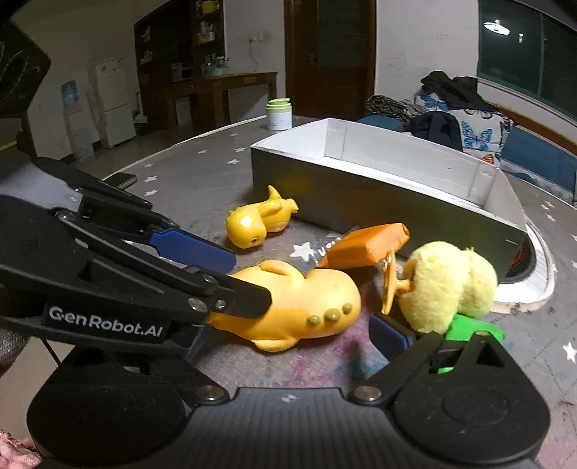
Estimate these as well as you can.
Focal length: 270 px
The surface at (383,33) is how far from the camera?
About 1.444 m.
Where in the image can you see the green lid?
(279,104)
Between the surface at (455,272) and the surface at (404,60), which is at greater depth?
The surface at (404,60) is deeper.
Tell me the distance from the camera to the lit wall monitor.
No lit wall monitor in view, so I can't say.
